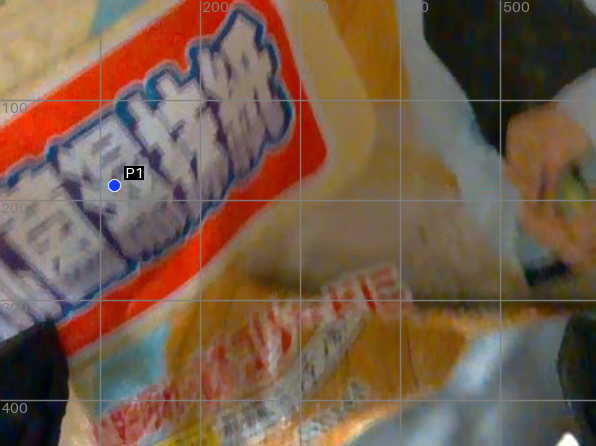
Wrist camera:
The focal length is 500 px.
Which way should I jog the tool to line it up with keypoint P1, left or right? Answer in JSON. {"answer": "left"}
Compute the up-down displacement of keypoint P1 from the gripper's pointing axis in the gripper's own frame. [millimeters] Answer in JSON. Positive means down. {"down_mm": -33}
